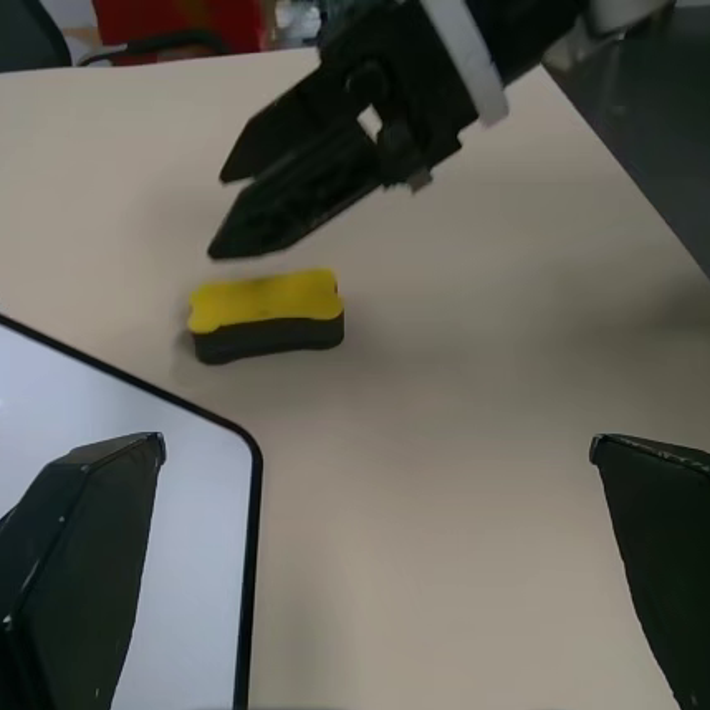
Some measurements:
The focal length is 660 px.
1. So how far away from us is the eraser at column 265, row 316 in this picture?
About 28.0 cm
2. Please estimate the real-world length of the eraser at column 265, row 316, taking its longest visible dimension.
About 6.7 cm
